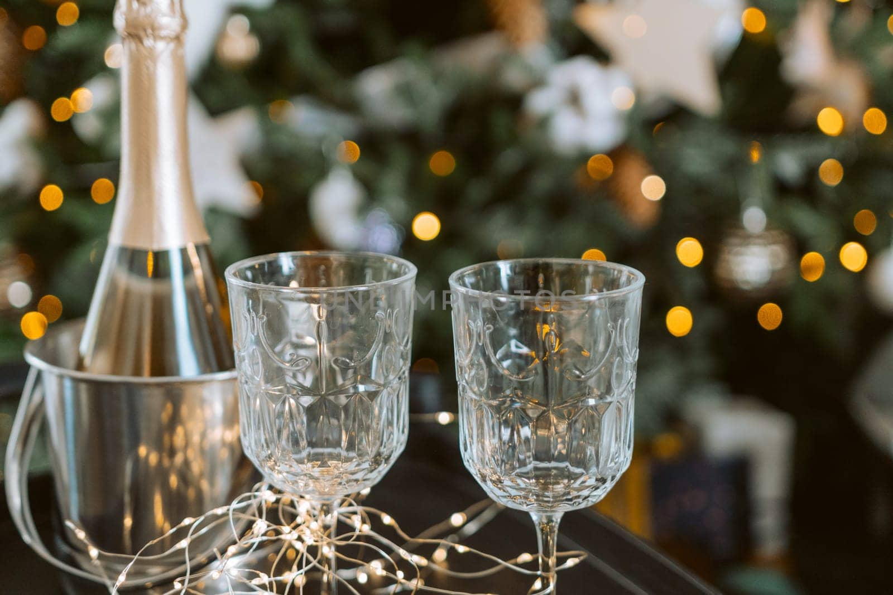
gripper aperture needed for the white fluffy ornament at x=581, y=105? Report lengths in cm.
Roughly 9.8 cm.

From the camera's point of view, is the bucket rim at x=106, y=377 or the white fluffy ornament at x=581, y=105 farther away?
The white fluffy ornament.

